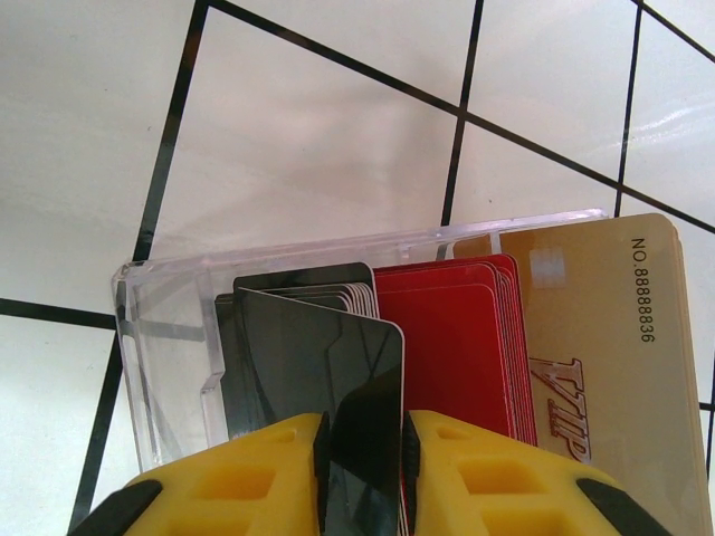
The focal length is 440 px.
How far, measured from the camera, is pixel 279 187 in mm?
141

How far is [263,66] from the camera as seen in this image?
0.140 metres

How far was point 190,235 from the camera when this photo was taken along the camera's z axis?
12.9 cm

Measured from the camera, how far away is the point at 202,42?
0.132 m

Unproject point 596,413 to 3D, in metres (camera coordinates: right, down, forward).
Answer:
(0.055, 0.032, 0.100)

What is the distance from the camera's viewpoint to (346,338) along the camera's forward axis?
0.091 m

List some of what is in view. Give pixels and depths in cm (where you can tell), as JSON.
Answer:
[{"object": "black card", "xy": [318, 369], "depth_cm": 9.6}, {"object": "clear rack", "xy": [169, 336]}, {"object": "credit cards", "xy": [447, 336], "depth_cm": 9.5}]

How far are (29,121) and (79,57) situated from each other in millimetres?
22

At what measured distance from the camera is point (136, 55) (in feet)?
0.407

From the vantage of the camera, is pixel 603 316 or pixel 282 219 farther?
pixel 282 219

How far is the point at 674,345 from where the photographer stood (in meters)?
0.091

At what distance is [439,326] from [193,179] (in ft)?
0.276

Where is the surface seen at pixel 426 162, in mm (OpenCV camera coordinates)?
(26, -42, 166)

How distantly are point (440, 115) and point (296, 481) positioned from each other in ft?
0.478

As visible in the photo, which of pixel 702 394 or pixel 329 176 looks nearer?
pixel 329 176

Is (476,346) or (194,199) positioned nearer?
(476,346)

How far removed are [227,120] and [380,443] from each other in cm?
10.4

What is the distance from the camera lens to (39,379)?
0.368ft
